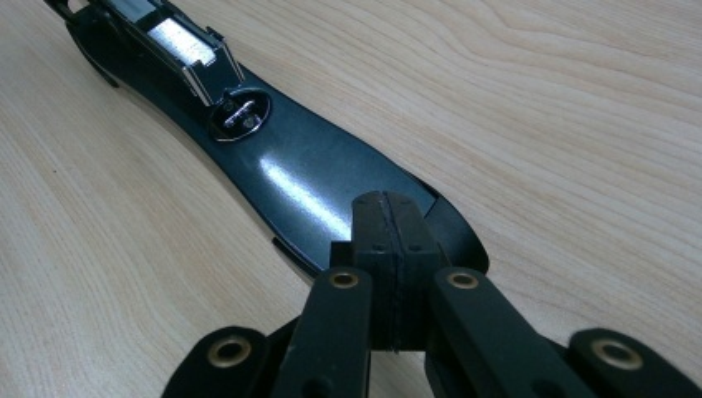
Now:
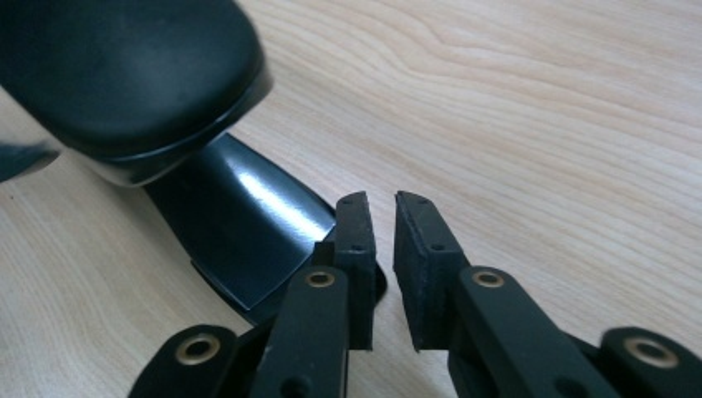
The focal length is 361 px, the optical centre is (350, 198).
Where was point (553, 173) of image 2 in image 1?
[634, 174]
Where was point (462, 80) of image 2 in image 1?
[530, 67]
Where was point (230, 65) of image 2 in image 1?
moved
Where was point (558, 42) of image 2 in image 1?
[639, 28]
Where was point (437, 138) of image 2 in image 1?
[503, 129]
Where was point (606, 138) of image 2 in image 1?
[697, 137]
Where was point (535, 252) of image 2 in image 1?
[615, 260]
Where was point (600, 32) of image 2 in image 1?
[690, 17]
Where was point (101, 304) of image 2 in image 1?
[146, 287]
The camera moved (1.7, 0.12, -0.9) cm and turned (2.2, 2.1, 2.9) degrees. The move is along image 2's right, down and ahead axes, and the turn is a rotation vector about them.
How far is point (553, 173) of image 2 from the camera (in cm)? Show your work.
In image 1: (634, 174)
Lens distortion: small
Without the rotation = (634, 174) rotated by (-2.2, -2.1, -2.9) degrees = (611, 175)
Shift in x = 611 - 553 = 58 px
Pixels from centre = 611 - 350 = 261 px
Depth = (focal length * move right - pixels from centre * move ahead) / shift = (361 * 1.7 - 261 * (-0.9)) / 58 = (613.7 - (-234.9)) / 58 = 848.6 / 58 = 14.6 cm
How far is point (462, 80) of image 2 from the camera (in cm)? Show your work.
In image 1: (530, 67)
Lens distortion: small
Without the rotation = (530, 67) rotated by (-2.2, -2.1, -2.9) degrees = (505, 76)
Shift in x = 505 - 462 = 43 px
Pixels from centre = 505 - 350 = 155 px
Depth = (focal length * move right - pixels from centre * move ahead) / shift = (361 * 1.7 - 155 * (-0.9)) / 43 = (613.7 - (-139.5)) / 43 = 753.2 / 43 = 17.5 cm
